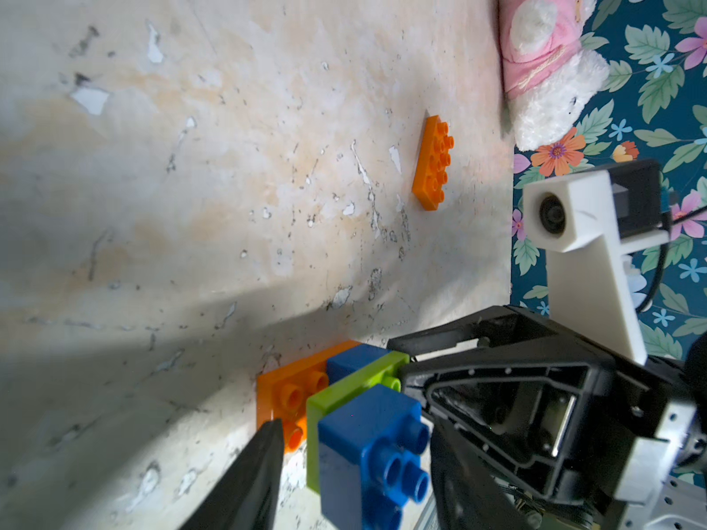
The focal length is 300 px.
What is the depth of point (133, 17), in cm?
8.4
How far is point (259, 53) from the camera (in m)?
0.116
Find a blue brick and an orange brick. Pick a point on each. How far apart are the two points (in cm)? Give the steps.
Blue brick: pixel (374, 435), depth ≈ 8.4 cm
Orange brick: pixel (430, 177), depth ≈ 22.9 cm
Gap in the image plane ≈ 12.0 cm
Depth gap = 22.9 − 8.4 = 14.5 cm
Total distance = √(gap in the image plane² + depth gap²) = √(12.0² + 14.5²) = 18.8 cm
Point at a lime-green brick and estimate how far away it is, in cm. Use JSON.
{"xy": [380, 372], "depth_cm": 12.2}
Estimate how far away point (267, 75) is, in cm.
12.0
